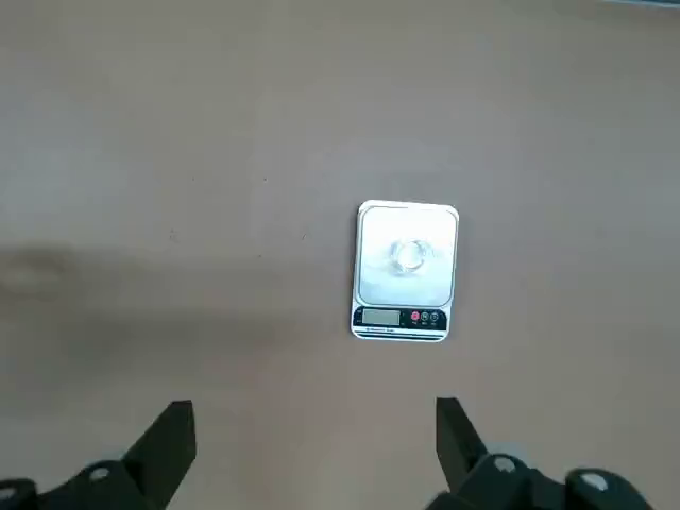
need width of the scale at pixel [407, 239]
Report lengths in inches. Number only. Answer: 5.5
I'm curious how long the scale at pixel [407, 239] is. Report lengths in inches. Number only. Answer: 8.0
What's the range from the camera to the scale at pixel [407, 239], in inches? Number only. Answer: 22.9
